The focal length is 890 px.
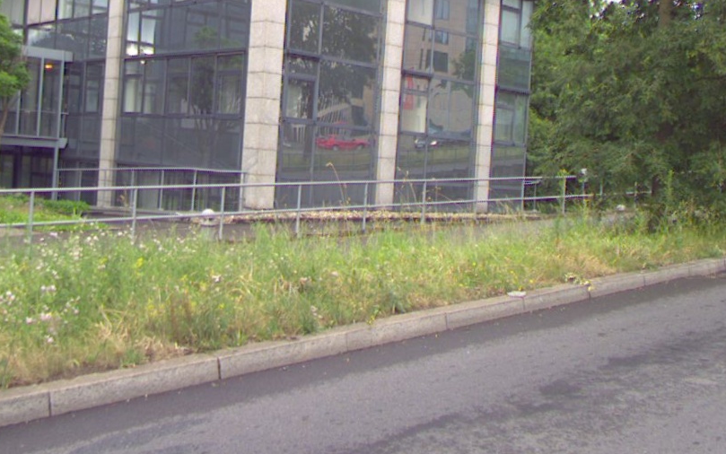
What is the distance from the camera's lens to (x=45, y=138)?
30.2m

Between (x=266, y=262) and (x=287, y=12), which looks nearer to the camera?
(x=266, y=262)

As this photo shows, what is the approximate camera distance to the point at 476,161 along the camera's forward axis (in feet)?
102

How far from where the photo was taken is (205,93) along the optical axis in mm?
31006

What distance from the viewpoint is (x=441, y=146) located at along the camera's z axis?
29616 mm

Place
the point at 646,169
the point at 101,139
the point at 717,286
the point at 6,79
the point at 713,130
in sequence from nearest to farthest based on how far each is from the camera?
the point at 717,286, the point at 646,169, the point at 713,130, the point at 6,79, the point at 101,139

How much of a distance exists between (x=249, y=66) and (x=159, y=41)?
15.9ft

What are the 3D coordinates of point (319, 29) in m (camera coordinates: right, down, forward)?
(-1.24, -5.40, 25.10)

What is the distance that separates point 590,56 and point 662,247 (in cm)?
524

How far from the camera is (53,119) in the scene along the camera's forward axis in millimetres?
34611

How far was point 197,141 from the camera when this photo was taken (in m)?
25.8

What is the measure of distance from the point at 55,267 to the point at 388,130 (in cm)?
2168

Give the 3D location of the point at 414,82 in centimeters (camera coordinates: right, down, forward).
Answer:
(162, -452, 2946)

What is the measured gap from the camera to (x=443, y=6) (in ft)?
96.0

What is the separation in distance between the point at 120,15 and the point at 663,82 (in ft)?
63.3

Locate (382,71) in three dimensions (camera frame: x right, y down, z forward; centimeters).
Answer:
(56, -455, 2727)

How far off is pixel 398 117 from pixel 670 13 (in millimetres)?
13865

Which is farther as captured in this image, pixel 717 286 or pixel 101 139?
pixel 101 139

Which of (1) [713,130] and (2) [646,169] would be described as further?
(1) [713,130]

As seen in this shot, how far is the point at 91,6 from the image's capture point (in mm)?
29821

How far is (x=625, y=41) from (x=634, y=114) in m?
0.99

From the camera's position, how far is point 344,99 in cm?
2613

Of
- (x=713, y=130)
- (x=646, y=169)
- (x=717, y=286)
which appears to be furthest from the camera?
(x=713, y=130)
